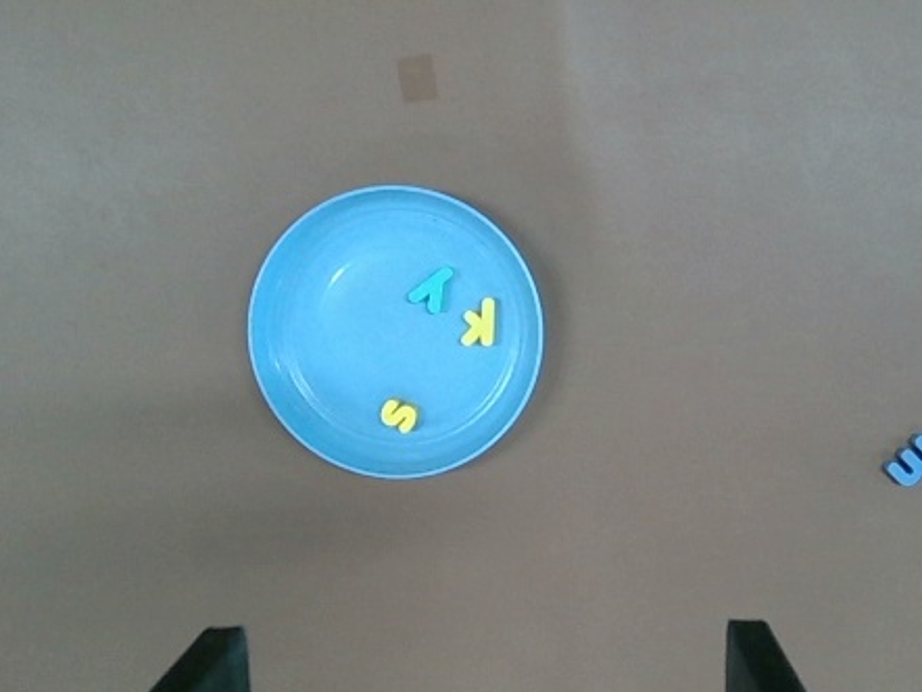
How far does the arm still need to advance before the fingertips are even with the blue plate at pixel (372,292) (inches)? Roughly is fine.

16 in ahead.

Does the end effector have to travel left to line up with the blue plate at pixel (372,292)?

Yes.

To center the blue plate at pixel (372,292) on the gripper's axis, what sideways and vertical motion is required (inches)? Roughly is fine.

You'd move 4 in to the left and 2 in up.

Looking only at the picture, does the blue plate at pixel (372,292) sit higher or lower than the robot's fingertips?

The blue plate at pixel (372,292) is higher in the picture.

